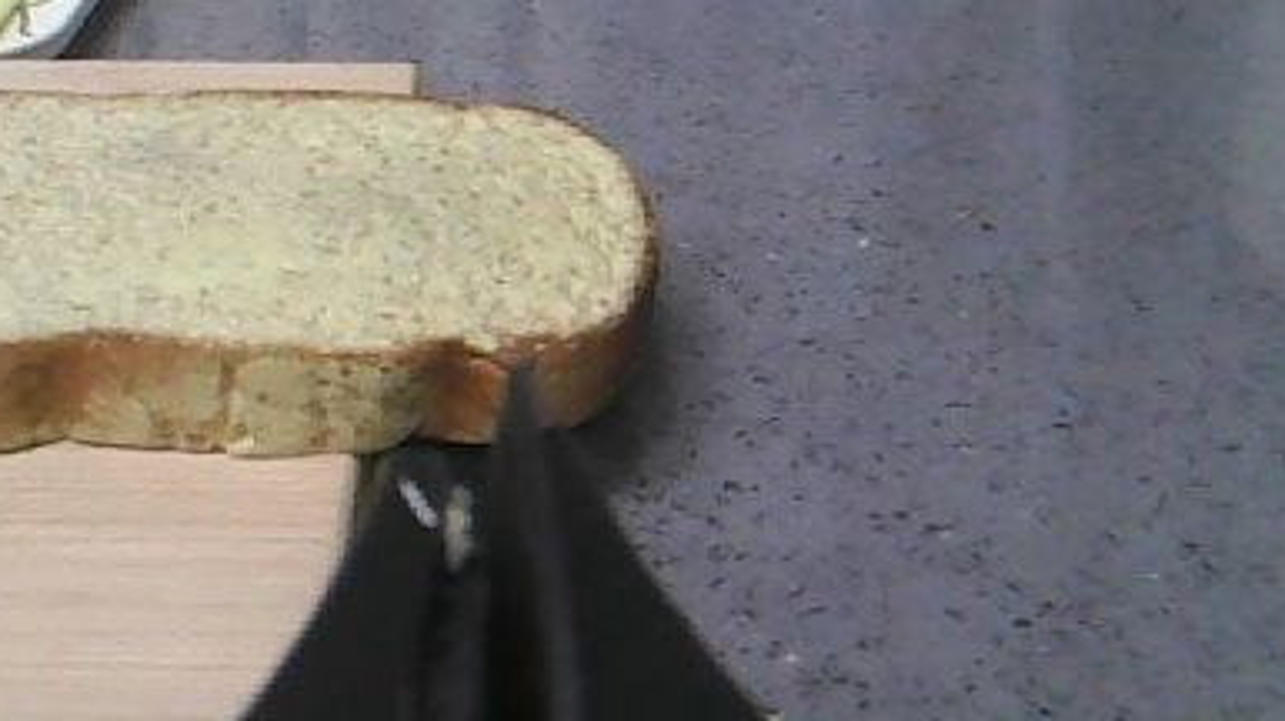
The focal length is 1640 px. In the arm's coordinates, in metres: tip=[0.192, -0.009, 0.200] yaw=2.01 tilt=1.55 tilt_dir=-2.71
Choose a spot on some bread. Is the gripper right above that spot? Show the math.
Bread: pixel (248, 265)
Where the gripper would land: below the picture
Error right in the picture ≈ -0.043 m
Error up in the picture ≈ 0.168 m
Picture right, in the arm's axes = (cos(yaw), sin(yaw)) = (cos(2.01), sin(2.01)) = (-0.425, 0.905)
Picture up, in the arm's axes = (-sin(yaw), cos(yaw)) = (-0.905, -0.425)
Move = error right × picture right + error up × picture up = -0.043 × (-0.425, 0.905) + 0.168 × (-0.905, -0.425) = (-0.134, -0.110) m
New position = tip + move = (0.192, -0.009) + (-0.134, -0.110) = (0.058, -0.119) m
Length of the move = √((-0.134)² + (-0.110)²) = 0.173 m
Lined up (within 0.02 m)? 0.173 ≥ 0.02, so no
